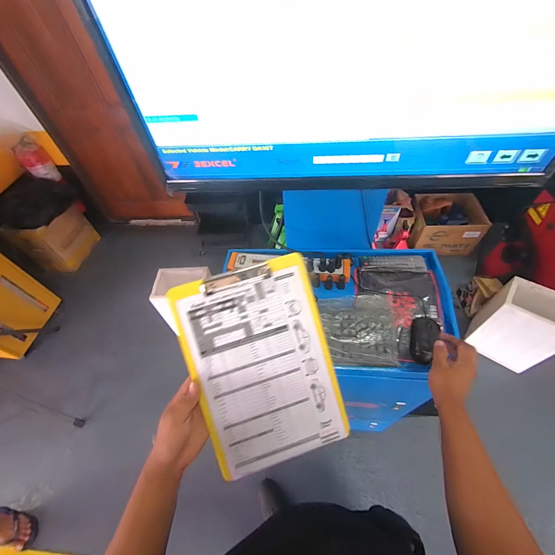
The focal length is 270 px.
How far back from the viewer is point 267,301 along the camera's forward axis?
18.01 inches

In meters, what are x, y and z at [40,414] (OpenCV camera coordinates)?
(-1.346, 0.777, 1.519)

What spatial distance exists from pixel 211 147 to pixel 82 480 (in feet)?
5.82

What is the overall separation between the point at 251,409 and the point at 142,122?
52.5 cm

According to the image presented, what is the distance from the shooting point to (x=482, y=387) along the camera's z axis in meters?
1.82

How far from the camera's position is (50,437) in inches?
56.16

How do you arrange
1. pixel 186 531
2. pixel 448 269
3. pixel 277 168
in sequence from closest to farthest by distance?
pixel 277 168 < pixel 186 531 < pixel 448 269

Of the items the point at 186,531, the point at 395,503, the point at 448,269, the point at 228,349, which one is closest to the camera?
the point at 228,349

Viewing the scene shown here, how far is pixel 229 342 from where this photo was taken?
0.45m

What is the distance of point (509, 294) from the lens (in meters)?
1.27

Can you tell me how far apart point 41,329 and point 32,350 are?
142 mm

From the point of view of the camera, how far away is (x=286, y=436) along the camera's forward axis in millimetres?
469

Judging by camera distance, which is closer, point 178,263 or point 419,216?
point 419,216

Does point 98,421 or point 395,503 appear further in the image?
point 98,421

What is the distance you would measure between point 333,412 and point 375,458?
1098 mm

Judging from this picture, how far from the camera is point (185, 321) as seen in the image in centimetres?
43.7

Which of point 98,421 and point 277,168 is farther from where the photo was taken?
point 98,421

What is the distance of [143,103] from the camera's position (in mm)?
430

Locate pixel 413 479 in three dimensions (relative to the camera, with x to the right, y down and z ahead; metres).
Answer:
(0.599, 0.891, 1.181)

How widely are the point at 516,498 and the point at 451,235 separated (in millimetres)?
1468

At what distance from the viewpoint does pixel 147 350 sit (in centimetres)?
172.0

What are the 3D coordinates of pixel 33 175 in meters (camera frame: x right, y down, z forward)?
(-1.756, -0.737, 1.923)

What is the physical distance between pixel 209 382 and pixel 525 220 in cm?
191.1
